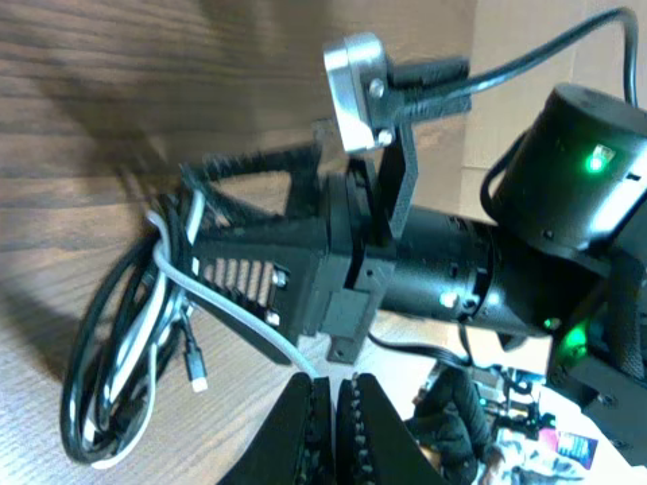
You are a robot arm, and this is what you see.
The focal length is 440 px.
In camera coordinates, the spot at (395, 373) has a depth of 68cm.
From the viewpoint, the spot at (250, 72) is farther than the spot at (185, 51) by approximately 5cm.
Measured in 3D, the distance from the spot at (395, 373) to the spot at (185, 51) is 56cm.
From where the picture was taken, the spot at (388, 190) is about 19cm away.
